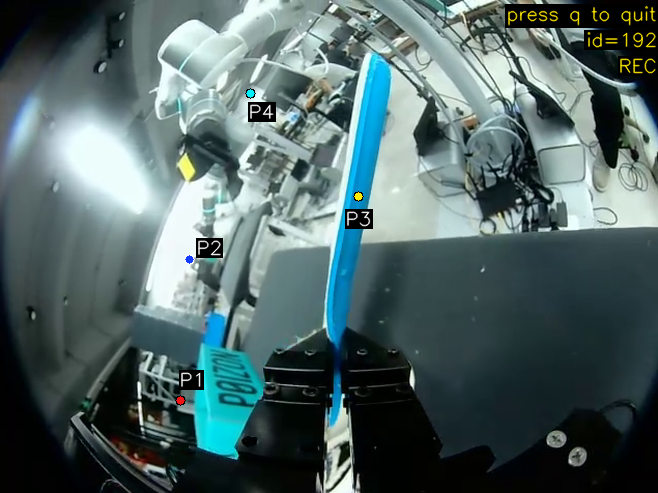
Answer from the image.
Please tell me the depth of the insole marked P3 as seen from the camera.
8 cm
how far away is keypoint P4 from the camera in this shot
422 cm
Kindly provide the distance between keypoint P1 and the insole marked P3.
466 cm
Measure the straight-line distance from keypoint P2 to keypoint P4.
429 cm
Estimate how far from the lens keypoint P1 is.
256 cm
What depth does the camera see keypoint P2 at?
436 cm
